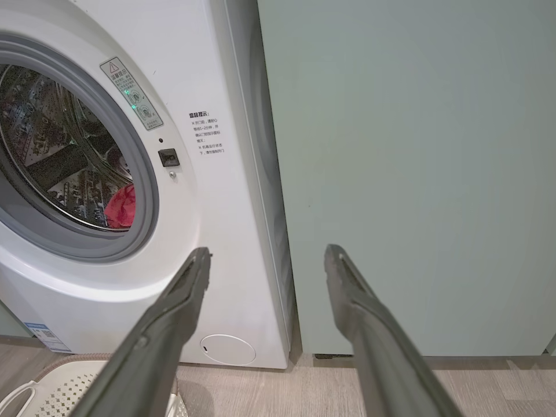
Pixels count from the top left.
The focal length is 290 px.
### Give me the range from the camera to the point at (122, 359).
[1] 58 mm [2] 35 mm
1

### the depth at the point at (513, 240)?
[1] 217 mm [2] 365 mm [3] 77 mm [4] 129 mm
2

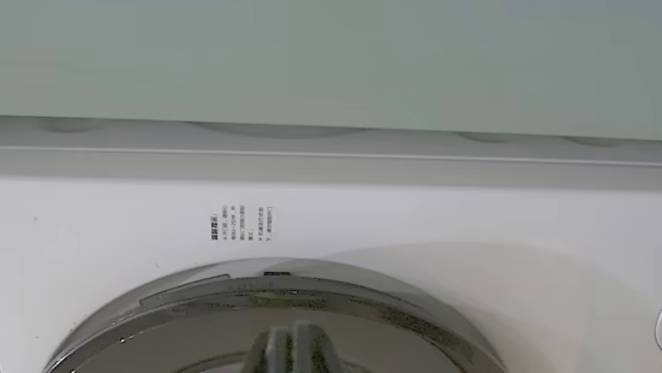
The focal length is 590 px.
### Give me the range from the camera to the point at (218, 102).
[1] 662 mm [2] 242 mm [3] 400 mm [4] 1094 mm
3

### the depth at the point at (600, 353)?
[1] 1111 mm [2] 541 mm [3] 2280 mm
2

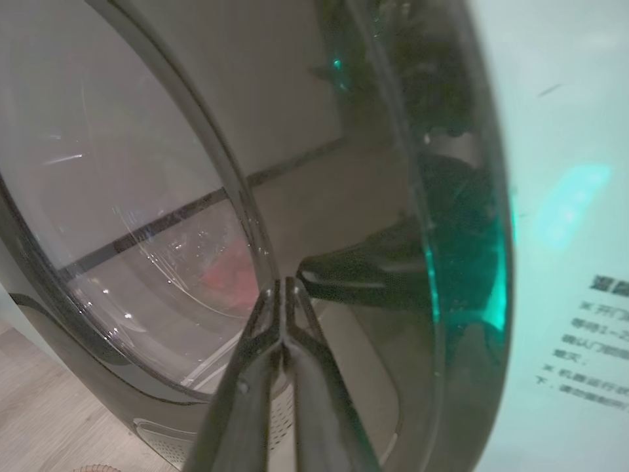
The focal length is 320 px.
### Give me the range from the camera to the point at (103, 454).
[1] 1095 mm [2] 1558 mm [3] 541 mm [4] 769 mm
3

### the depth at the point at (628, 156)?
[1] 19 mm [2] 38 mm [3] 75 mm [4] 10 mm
3

